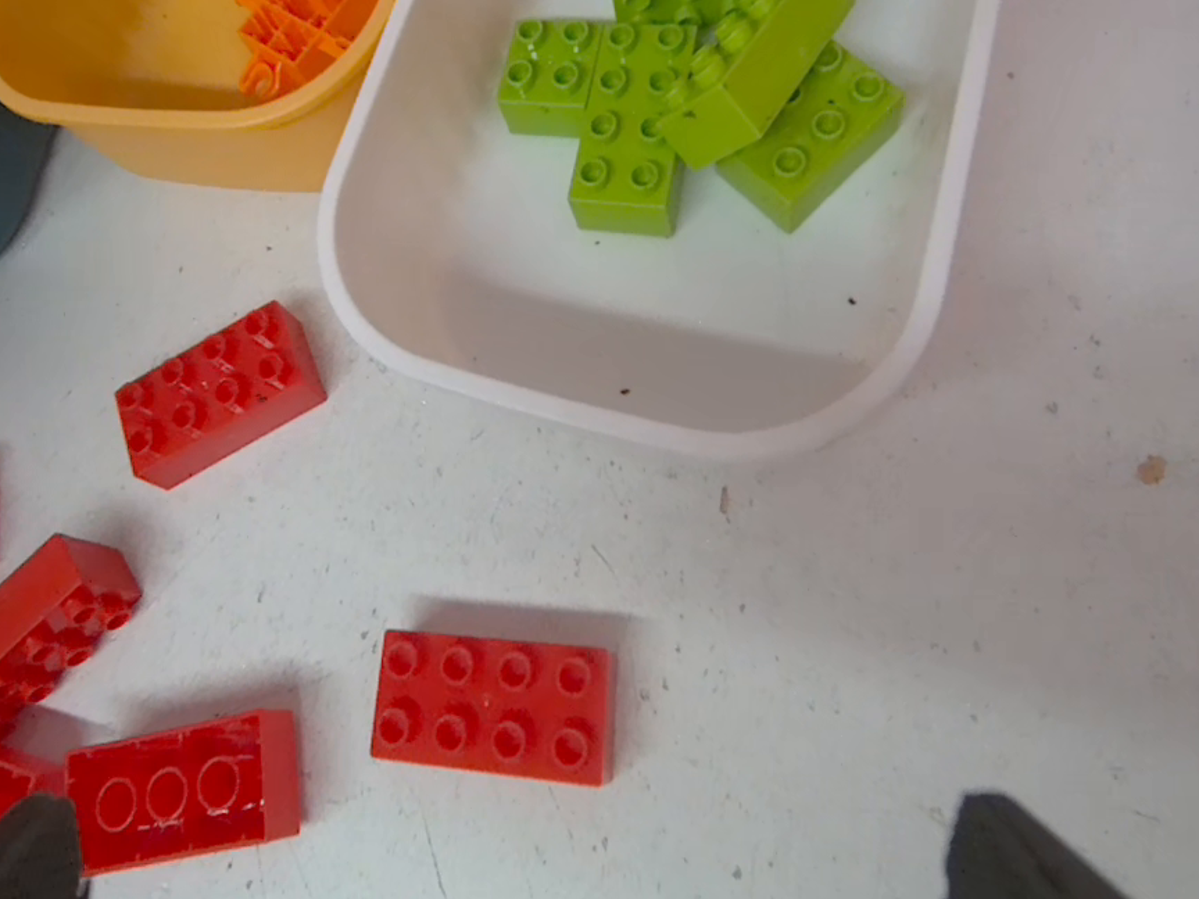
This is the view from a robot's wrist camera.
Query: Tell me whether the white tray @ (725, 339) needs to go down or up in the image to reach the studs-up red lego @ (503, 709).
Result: down
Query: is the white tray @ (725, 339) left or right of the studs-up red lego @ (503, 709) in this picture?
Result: right
